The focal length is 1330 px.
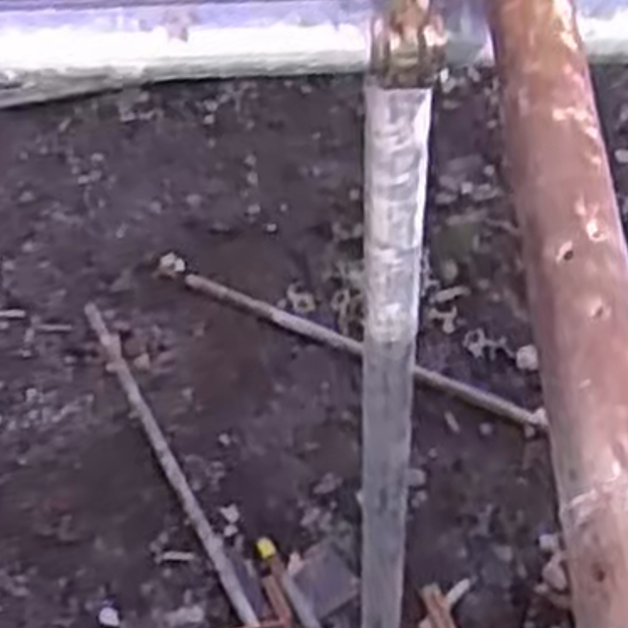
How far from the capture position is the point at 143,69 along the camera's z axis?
0.839 meters

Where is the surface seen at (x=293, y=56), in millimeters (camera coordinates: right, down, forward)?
(-13, -162, 833)

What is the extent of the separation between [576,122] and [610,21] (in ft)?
0.628

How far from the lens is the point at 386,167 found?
101.3cm

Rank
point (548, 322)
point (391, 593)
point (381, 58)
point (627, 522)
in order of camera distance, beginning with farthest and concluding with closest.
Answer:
1. point (391, 593)
2. point (381, 58)
3. point (548, 322)
4. point (627, 522)

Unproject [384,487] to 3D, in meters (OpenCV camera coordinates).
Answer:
(0.072, 0.177, 1.367)

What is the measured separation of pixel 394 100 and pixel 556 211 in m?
0.354

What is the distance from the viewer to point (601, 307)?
59.0 centimetres

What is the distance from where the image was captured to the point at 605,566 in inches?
20.20

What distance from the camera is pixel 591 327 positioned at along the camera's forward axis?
0.583 m

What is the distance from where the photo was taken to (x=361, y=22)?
2.717 ft

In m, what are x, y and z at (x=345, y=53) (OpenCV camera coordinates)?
(0.020, -0.164, 0.832)

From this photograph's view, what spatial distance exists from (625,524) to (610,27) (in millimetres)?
407

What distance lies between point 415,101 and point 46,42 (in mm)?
279

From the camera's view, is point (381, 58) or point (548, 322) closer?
point (548, 322)

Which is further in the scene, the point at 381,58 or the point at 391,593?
the point at 391,593

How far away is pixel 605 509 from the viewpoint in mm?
526

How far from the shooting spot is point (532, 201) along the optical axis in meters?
0.638

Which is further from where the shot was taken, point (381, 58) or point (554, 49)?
point (381, 58)

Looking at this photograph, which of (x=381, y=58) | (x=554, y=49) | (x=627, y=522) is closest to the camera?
(x=627, y=522)

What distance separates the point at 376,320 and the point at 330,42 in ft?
1.243

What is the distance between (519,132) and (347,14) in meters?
0.205

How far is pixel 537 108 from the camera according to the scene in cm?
67.3
